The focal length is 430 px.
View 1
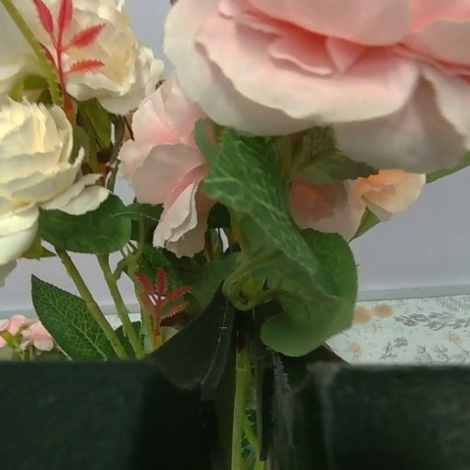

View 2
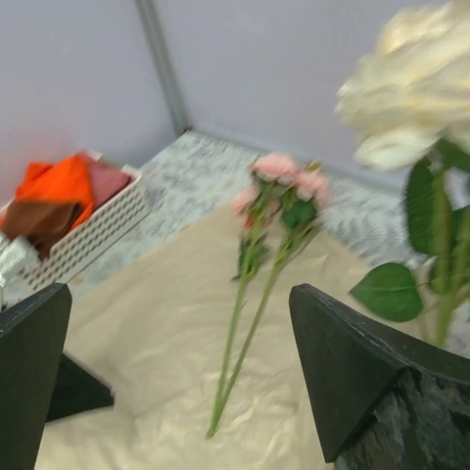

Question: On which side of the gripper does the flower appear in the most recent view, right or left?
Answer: right

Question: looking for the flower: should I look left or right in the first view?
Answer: left

